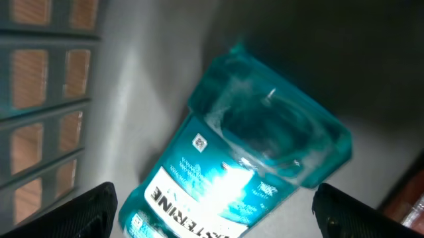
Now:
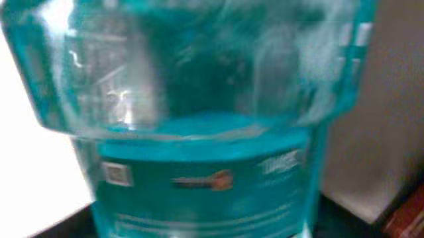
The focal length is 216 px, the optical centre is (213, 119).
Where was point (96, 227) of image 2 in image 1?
on the gripper
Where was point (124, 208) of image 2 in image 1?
on the gripper
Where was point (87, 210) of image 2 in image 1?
on the gripper
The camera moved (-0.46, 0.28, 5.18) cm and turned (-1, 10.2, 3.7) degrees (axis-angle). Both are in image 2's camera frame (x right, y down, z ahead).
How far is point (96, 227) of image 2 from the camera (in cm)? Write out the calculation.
In image 1: it moves with the camera, so can't triangulate
Depth: about 6.6 cm
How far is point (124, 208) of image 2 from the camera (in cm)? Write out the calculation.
In image 1: it moves with the camera, so can't triangulate
Depth: about 5.8 cm
